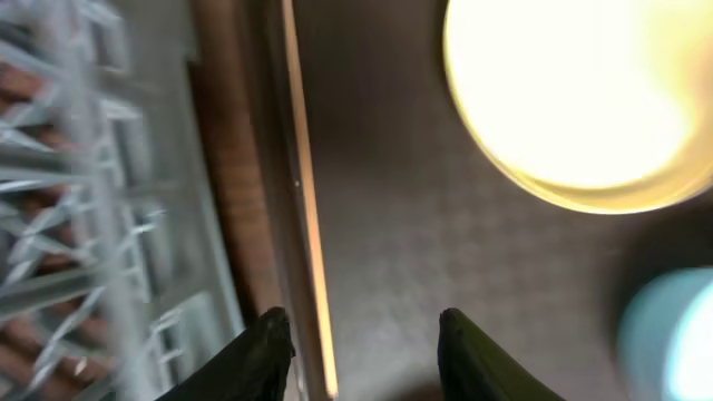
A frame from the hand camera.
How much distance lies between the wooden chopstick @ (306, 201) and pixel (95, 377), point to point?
It's about 144 millimeters.
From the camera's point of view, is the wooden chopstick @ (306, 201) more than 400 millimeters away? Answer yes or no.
no
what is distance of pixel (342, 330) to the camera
Pixel (342, 330) sits about 202 millimeters away.
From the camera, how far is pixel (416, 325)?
It's roughly 205 millimeters from the lens.
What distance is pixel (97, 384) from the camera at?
About 184 millimeters.
